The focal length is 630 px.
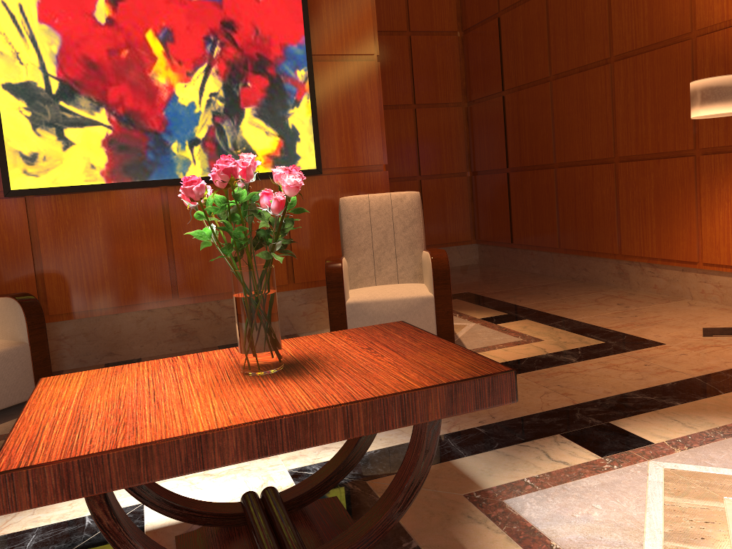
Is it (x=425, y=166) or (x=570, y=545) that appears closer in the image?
(x=570, y=545)

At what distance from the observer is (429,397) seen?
1496mm

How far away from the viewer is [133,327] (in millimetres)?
4214

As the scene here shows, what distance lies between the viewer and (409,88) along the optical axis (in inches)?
278

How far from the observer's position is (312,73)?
4.40 m

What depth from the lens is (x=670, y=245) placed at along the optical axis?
15.5 ft

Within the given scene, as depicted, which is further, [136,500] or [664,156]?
[664,156]

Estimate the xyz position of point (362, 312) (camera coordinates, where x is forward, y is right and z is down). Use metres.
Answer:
(3.74, -0.02, 0.38)

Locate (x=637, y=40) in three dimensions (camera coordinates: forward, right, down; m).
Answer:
(4.81, 2.07, -1.59)

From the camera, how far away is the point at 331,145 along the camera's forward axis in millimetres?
4554

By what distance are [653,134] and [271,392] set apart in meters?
4.19

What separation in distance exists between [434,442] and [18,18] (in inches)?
143

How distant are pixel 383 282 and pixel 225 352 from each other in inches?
86.1

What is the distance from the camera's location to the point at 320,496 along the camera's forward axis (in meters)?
1.96

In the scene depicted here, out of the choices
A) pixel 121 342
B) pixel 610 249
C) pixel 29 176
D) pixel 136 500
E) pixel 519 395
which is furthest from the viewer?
pixel 610 249

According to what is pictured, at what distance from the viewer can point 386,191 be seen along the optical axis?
15.6 feet

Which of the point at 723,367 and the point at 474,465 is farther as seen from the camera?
the point at 723,367

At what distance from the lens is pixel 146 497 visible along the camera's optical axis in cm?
178

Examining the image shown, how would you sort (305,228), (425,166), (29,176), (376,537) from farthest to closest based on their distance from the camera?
(425,166) → (305,228) → (29,176) → (376,537)

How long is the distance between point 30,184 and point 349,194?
2.07 meters

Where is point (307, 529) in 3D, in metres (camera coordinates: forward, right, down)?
(1.83, -0.17, 0.81)

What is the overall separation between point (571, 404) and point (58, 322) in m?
3.15

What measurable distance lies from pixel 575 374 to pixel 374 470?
4.48 ft
